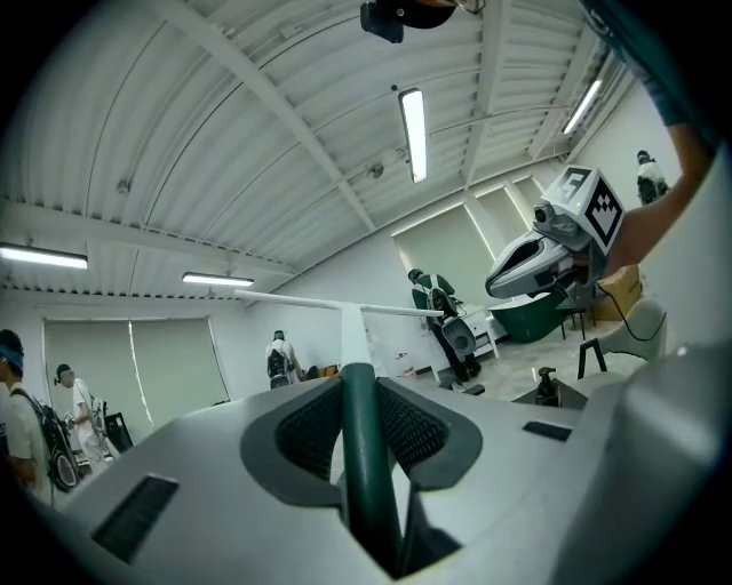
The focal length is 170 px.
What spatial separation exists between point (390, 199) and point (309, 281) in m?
2.485

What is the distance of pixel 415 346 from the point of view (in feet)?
10.172

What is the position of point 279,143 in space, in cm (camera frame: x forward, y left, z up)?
(123.9, 82.4, 141.3)

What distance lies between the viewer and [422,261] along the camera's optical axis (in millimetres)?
3343

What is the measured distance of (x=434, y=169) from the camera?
96.06 inches

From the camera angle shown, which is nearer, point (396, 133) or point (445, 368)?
point (396, 133)

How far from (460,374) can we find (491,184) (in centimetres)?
388.7

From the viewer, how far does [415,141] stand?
1.418 m

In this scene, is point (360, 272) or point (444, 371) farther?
point (360, 272)

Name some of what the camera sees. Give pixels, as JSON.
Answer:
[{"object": "dark green handle", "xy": [364, 457]}]

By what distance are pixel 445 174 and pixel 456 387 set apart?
353.5 centimetres

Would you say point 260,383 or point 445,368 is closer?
point 445,368

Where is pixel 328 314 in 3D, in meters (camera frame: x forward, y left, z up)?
(3.686, 0.812, -0.517)

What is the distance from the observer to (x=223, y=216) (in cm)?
170.1

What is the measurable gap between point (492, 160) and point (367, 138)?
283.0 cm

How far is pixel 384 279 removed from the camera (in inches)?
133.31

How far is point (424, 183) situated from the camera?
9.062ft

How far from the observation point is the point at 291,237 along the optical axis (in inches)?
110.23
